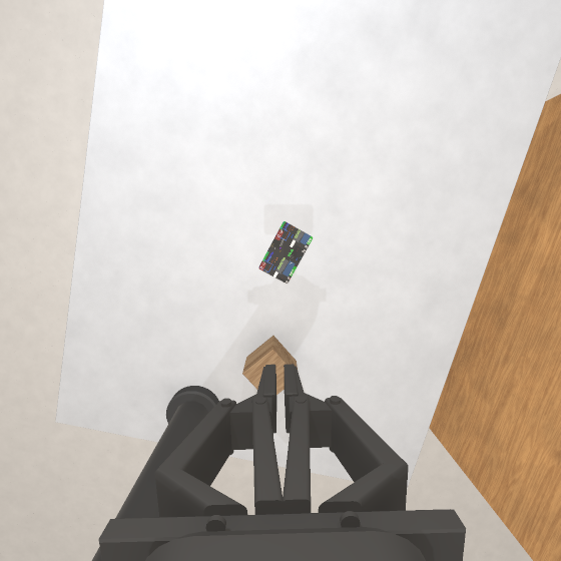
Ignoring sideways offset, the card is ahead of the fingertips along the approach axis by 29 cm.
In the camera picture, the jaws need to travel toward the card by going up.
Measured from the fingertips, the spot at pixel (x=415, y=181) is 40 cm away.
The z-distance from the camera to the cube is 41 cm.
